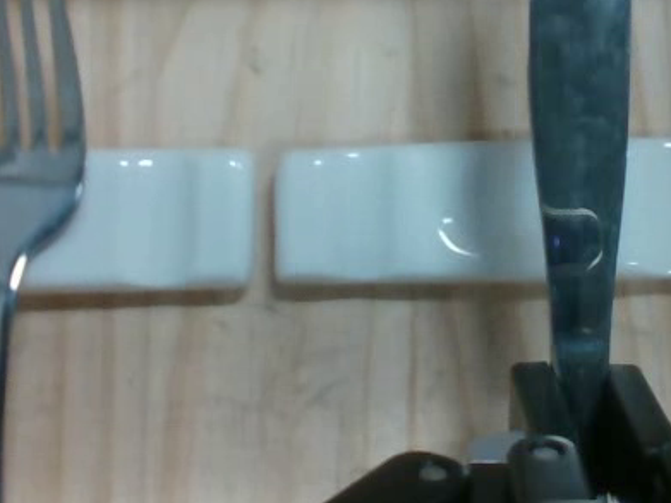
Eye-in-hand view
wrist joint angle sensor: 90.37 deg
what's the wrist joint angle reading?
90.37 deg

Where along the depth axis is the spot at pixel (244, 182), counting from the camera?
0.254 m

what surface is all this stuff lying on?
Light wood with visible grain

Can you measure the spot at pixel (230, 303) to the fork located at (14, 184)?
0.058 m

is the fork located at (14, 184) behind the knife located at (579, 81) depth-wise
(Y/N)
Y

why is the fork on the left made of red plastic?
It isn't, it's silver metal.

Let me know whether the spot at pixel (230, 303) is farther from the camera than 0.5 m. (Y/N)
N

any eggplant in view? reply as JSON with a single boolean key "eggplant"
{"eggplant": false}

